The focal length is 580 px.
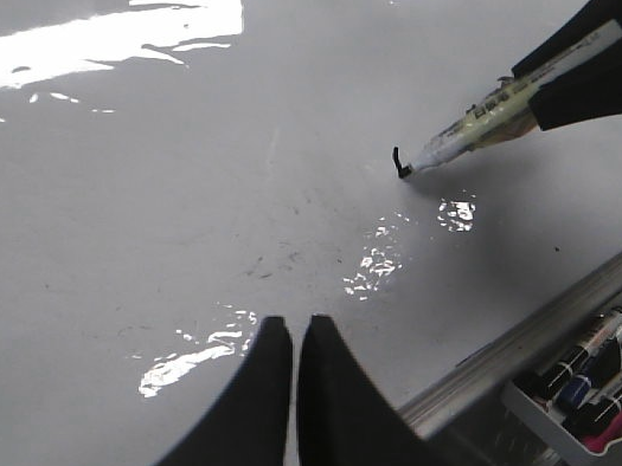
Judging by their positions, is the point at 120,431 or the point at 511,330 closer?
the point at 120,431

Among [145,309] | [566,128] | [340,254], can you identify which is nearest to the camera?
[145,309]

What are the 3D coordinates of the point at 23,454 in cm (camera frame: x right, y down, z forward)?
(-10.1, 7.7, 21.0)

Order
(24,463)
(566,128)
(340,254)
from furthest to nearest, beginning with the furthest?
(566,128) > (340,254) > (24,463)

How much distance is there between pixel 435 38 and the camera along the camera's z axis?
352 mm

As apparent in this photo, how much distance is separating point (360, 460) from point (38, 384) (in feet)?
0.60

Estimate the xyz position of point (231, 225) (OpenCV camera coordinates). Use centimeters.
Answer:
(-3.6, -0.4, 26.4)

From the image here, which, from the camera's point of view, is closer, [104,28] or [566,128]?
[104,28]

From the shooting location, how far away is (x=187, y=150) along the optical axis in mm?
260

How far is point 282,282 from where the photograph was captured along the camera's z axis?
10.70 inches

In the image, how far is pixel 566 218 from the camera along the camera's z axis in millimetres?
378

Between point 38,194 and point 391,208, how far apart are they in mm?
171

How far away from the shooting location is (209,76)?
0.27 metres

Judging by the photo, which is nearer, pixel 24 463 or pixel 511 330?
pixel 24 463

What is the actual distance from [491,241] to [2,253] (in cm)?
25.1

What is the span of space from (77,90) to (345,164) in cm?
13.3

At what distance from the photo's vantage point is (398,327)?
11.73 inches

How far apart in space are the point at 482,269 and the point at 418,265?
46 mm

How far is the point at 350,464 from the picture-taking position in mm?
68

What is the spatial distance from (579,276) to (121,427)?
0.929ft

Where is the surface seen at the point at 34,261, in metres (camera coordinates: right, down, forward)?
(-0.105, 0.011, 0.222)

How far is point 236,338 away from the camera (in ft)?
0.84

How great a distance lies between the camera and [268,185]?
10.92 inches
